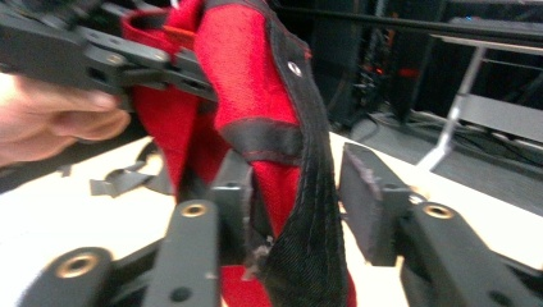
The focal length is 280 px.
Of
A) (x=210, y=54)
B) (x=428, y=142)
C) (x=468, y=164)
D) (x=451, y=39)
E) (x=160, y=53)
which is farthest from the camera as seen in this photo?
(x=428, y=142)

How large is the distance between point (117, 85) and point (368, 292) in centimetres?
36.3

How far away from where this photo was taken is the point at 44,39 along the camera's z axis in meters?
0.128

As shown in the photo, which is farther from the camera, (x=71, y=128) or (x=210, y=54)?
(x=71, y=128)

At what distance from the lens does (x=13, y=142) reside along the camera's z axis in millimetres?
181

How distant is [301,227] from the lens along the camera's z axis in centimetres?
8.6

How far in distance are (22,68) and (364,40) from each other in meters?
2.014

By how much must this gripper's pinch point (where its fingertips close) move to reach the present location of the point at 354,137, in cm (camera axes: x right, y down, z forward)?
(56.1, -11.3, 179.8)

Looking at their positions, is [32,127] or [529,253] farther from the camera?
[529,253]

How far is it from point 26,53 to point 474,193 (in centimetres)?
63.7

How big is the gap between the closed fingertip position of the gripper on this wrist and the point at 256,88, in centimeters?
3.6

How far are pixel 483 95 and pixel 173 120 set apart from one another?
2.135 meters

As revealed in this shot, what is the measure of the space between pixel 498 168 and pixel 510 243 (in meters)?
1.533

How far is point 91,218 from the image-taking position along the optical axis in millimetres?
457

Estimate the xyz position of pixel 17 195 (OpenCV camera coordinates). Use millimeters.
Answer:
(-458, 76, 499)

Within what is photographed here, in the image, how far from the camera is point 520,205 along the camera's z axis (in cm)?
135.5

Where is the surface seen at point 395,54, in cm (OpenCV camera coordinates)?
(88.9, -70.8, 198.4)

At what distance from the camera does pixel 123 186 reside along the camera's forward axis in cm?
50.6

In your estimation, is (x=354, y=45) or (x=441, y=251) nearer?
(x=441, y=251)

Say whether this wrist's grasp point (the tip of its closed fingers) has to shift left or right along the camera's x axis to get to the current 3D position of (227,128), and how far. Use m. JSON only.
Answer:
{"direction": "left", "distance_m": 0.026}

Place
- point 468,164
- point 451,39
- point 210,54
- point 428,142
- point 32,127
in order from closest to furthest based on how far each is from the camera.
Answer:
1. point 210,54
2. point 32,127
3. point 451,39
4. point 468,164
5. point 428,142

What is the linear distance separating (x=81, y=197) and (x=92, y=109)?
0.422 metres

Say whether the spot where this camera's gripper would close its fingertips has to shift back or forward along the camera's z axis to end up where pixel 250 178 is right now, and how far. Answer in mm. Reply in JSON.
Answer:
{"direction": "back", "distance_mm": 32}

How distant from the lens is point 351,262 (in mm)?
389

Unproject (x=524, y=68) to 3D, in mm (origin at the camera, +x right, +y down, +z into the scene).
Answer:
(1413, -473, 1543)

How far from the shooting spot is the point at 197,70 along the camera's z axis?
15.2 cm

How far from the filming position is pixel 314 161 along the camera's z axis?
90 millimetres
